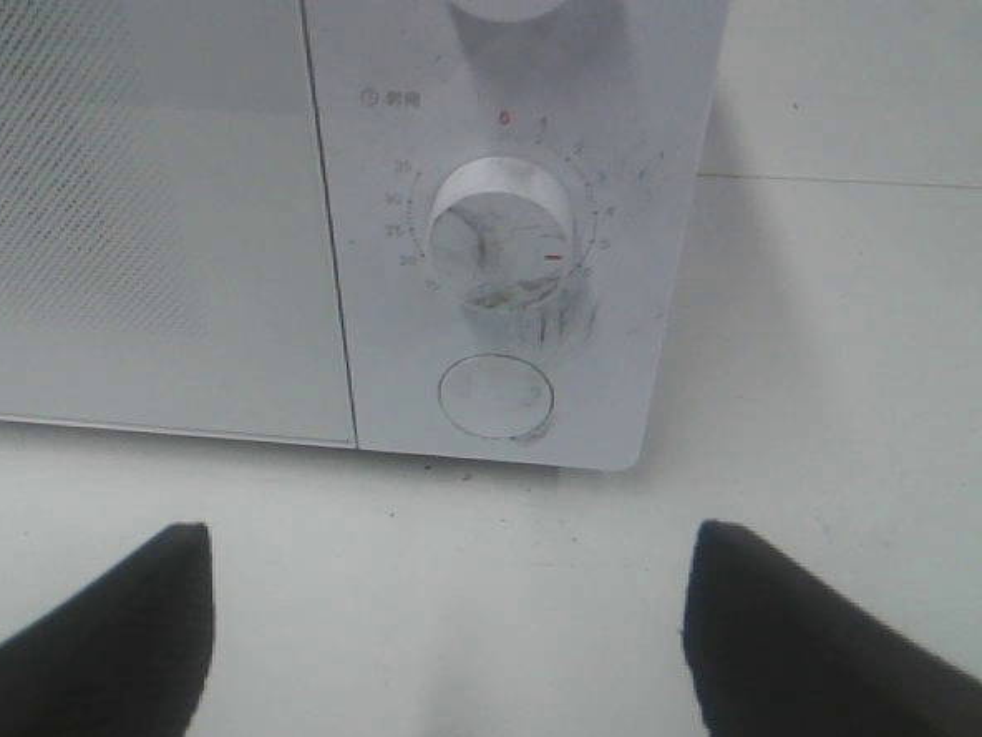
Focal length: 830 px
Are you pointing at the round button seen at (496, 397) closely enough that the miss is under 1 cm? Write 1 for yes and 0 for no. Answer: 0
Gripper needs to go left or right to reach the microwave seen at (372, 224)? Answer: Left
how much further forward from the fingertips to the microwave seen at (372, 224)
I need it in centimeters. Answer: 12.0 cm
